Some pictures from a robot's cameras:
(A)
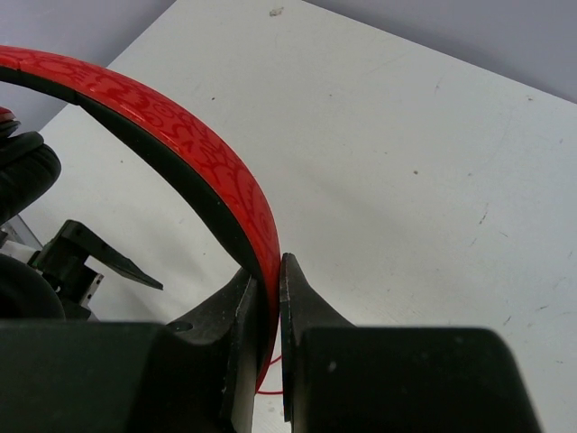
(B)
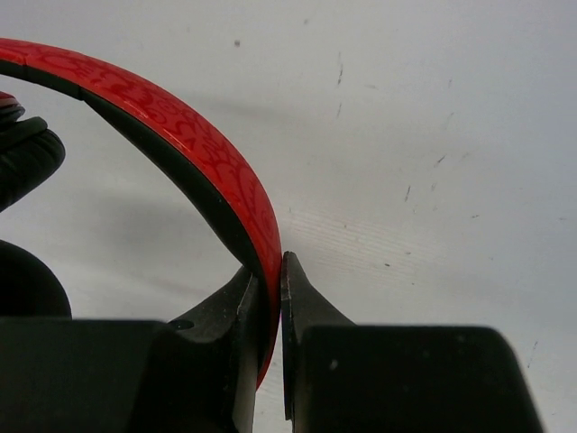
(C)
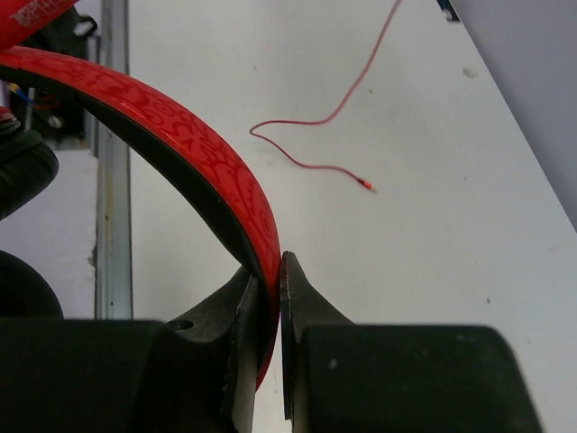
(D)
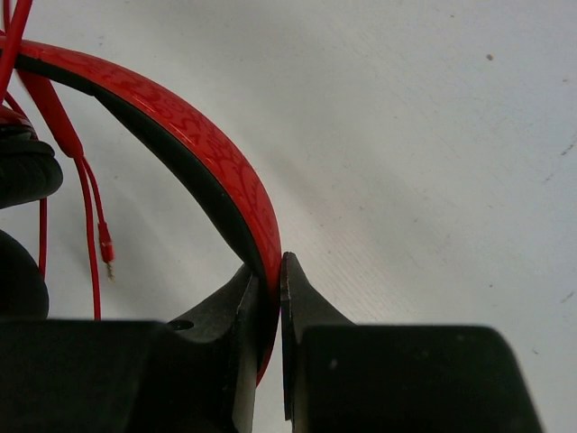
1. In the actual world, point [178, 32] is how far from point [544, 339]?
about 42.5cm
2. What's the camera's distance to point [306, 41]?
about 33.7cm
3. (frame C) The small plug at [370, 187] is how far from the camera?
about 56.7cm
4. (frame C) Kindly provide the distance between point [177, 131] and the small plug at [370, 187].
about 49.3cm
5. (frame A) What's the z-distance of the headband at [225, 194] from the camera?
about 10.4cm
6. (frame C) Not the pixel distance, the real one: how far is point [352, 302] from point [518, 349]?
about 24.5cm
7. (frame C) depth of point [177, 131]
about 10.3cm
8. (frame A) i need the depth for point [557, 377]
about 38.8cm
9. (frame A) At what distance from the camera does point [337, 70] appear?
about 63.0cm
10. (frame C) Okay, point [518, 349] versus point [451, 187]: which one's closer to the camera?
point [518, 349]
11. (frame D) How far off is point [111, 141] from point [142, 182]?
about 5.0cm
